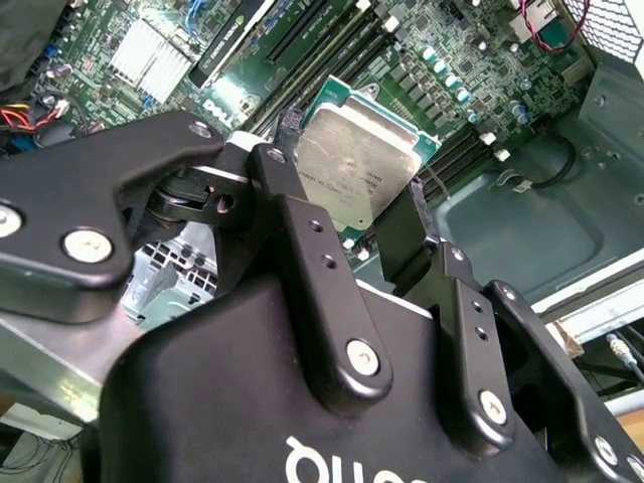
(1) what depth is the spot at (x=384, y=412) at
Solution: The estimated depth of the spot at (x=384, y=412) from the camera is 6.9 cm.
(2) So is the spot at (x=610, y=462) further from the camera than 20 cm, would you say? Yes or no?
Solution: no
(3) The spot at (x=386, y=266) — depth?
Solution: Seen from the camera, the spot at (x=386, y=266) lies at a depth of 14.5 cm.
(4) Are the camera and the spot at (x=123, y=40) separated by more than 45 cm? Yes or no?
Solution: no
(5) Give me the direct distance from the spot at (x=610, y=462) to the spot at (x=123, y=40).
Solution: Straight-line distance, the spot at (x=610, y=462) to the spot at (x=123, y=40): 33.2 cm.
